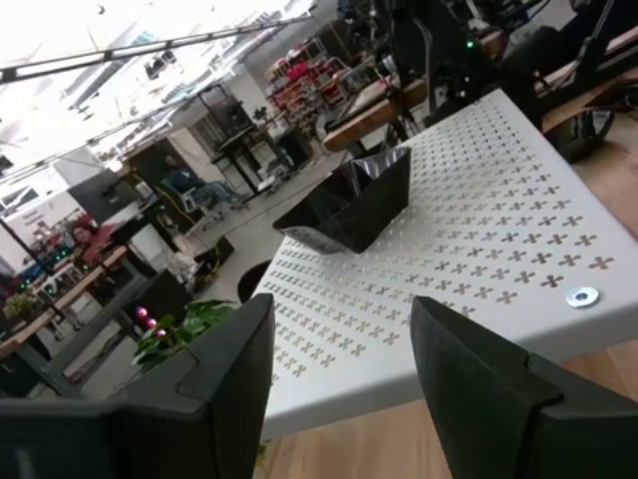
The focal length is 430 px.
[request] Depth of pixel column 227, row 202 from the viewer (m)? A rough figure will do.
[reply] approximately 4.5 meters
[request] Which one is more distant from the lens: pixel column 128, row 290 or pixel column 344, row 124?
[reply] pixel column 128, row 290
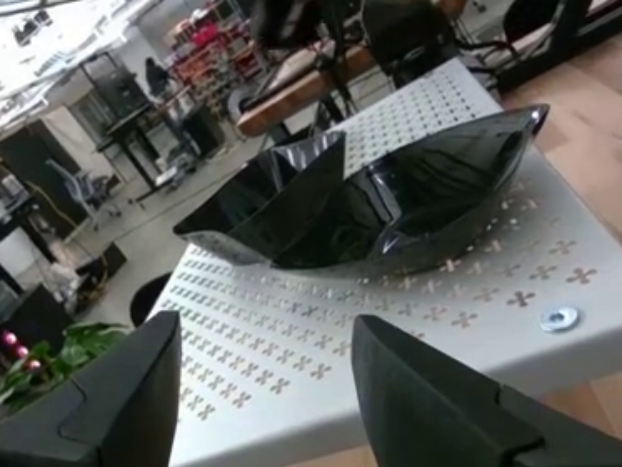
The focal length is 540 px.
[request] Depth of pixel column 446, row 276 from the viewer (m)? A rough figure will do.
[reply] approximately 0.2 meters
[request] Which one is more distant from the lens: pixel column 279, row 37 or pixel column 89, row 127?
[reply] pixel column 89, row 127
